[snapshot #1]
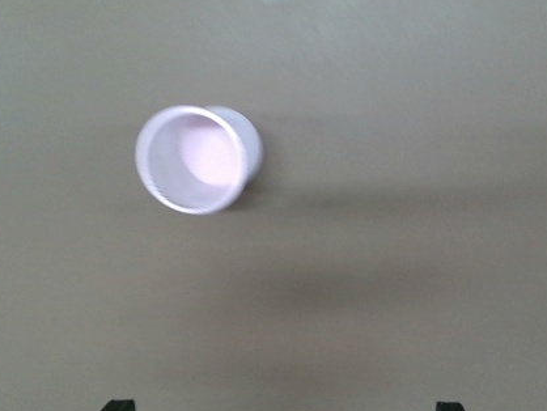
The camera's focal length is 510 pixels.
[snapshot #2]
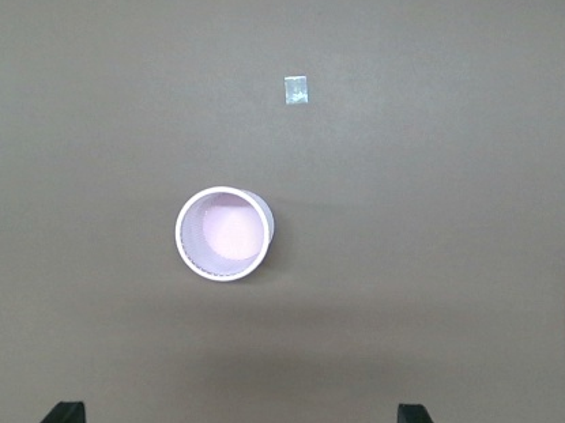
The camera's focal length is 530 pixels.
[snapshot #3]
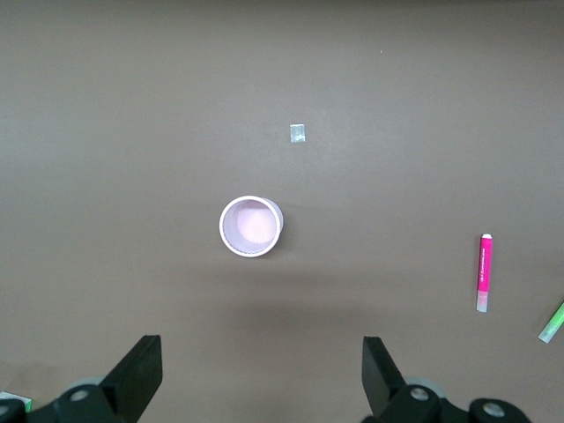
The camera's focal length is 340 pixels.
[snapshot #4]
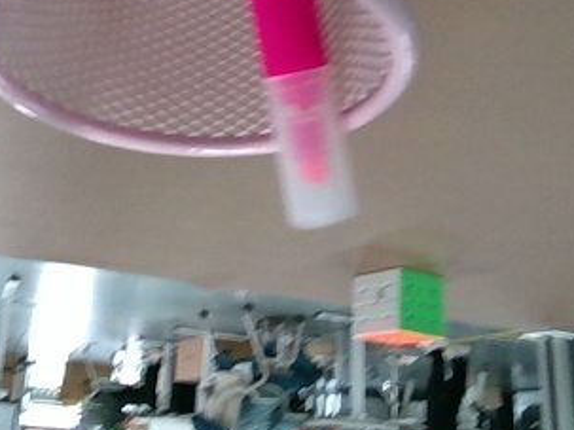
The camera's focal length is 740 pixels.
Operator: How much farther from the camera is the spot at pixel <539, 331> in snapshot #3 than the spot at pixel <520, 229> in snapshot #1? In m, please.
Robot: 0.08
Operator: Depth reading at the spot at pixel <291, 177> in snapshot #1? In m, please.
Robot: 0.51
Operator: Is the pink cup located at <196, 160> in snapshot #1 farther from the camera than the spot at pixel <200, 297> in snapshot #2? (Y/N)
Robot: N
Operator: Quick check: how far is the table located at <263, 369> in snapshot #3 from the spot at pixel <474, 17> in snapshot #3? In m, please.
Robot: 0.68
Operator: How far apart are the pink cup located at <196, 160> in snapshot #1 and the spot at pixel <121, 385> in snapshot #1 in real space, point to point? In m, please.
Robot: 0.29
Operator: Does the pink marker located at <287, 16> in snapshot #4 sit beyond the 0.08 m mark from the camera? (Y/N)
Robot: Y
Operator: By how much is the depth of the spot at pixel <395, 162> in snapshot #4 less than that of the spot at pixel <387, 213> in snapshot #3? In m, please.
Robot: 0.12
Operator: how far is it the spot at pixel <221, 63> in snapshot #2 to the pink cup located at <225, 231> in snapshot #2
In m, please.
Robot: 0.18
